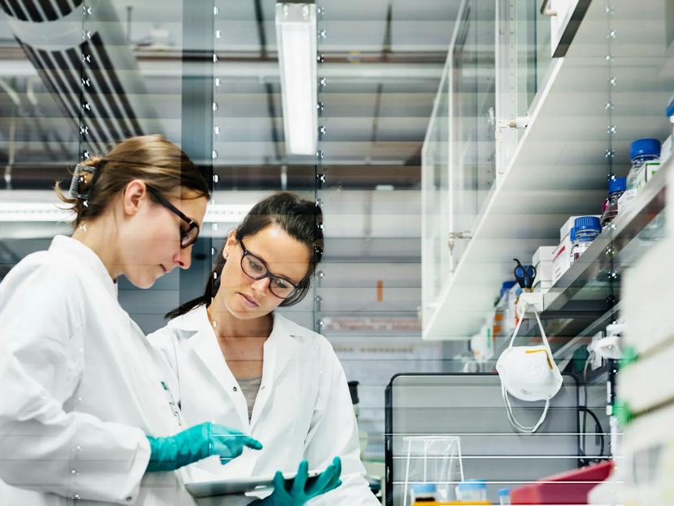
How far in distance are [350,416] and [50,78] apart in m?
1.22

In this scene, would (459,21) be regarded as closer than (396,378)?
No

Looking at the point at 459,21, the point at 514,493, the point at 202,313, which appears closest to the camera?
the point at 514,493

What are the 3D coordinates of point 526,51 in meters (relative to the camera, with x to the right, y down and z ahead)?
(0.51, -0.55, 2.50)

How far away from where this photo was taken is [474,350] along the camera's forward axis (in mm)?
2847

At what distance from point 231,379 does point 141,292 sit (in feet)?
1.01

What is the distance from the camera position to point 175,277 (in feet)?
7.69

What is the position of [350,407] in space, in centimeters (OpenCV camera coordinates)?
(3, 39, 235)

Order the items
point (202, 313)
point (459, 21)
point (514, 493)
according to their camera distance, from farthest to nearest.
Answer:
point (459, 21) → point (202, 313) → point (514, 493)

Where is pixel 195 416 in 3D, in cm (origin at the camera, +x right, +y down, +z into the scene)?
(-34, 39, 222)

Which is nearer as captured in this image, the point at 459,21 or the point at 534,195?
the point at 534,195

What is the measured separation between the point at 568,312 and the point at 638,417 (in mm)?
1542

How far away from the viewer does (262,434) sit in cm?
224

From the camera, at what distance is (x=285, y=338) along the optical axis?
2356mm

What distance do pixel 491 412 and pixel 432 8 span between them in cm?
132

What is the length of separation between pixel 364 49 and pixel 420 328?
84 cm

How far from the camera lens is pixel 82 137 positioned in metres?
2.44

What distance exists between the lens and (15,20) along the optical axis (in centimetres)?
266

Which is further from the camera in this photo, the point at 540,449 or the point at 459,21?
the point at 459,21

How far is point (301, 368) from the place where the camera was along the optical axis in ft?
7.70

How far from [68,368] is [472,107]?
5.86ft

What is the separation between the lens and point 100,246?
2.23 metres

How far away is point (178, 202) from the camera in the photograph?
2338mm
